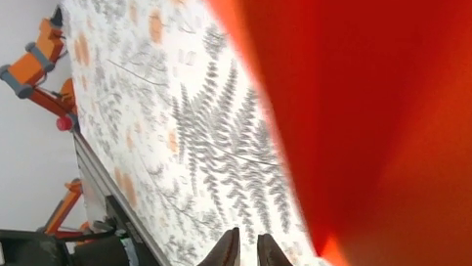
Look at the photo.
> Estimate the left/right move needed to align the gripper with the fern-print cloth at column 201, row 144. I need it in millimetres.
Left 32mm
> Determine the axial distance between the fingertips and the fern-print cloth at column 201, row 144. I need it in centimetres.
10.3cm
